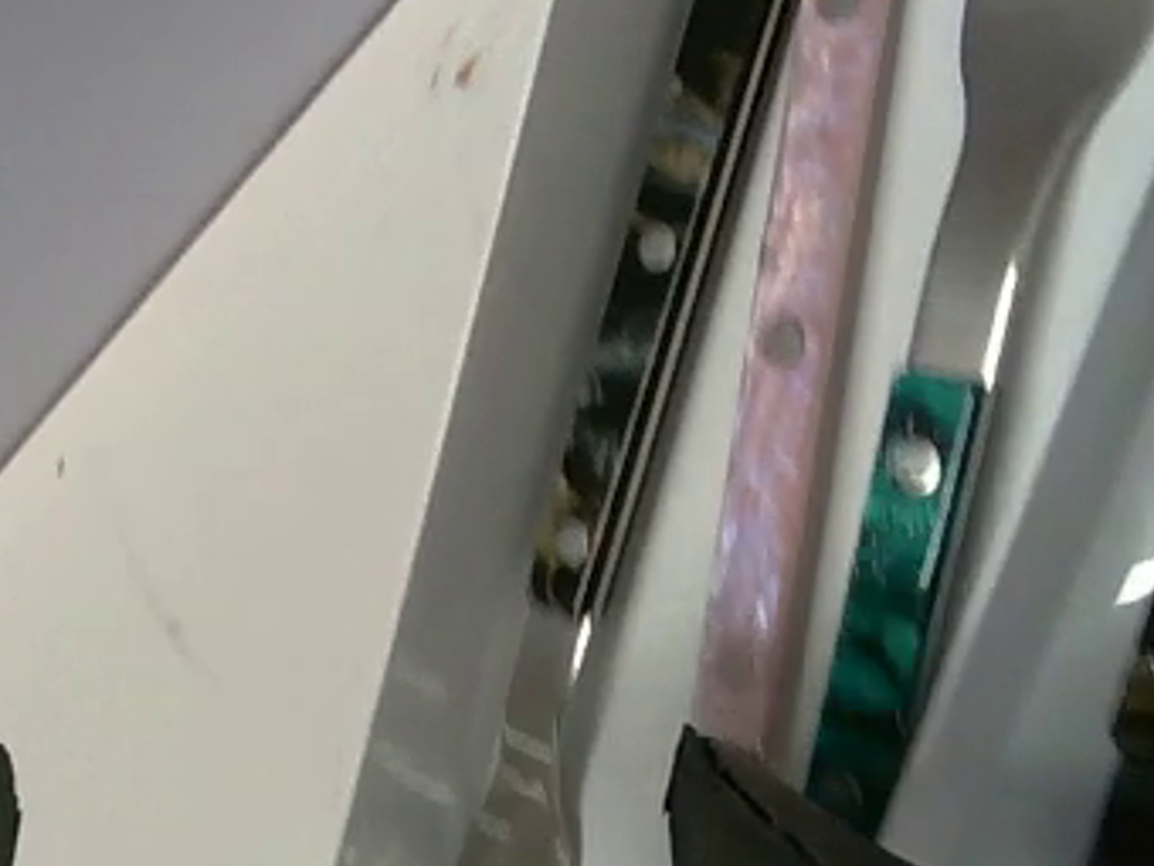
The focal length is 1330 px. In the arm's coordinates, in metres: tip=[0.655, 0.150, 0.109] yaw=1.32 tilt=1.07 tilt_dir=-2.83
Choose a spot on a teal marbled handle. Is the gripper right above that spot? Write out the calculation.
Teal marbled handle: at (928, 433)
Where the gripper would land: (692, 716)
Error right in the picture ≈ 0.036 m
Error up in the picture ≈ 0.040 m
Picture right, in the arm's axes = (cos(yaw), sin(yaw)) = (cos(1.32), sin(1.32)) = (0.248, 0.969)
Picture up, in the arm's axes = (-sin(yaw), cos(yaw)) = (-0.969, 0.248)
Move = error right × picture right + error up × picture up = 0.036 × (0.248, 0.969) + 0.040 × (-0.969, 0.248) = (-0.030, 0.045) m
New position = tip + move = (0.655, 0.150) + (-0.030, 0.045) = (0.625, 0.195) m
Length of the move = √((-0.030)² + 0.045²) = 0.054 m
Lined up (within 0.02 m)? 0.054 ≥ 0.02, so no
